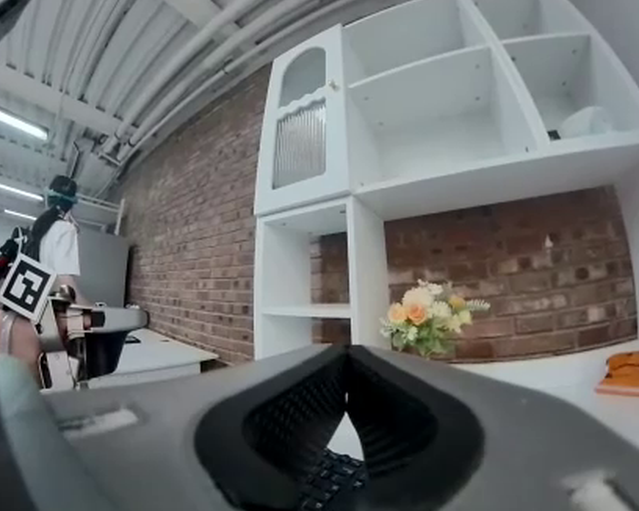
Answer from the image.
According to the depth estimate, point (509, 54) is 34.7 centimeters from the camera.
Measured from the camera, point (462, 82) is 47.0 centimeters away.
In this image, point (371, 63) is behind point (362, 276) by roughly 19.4 centimeters.
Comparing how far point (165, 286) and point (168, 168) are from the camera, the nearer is point (165, 286).
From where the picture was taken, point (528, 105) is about 30.4 centimeters away.
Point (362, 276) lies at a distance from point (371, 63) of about 79.2 centimeters.
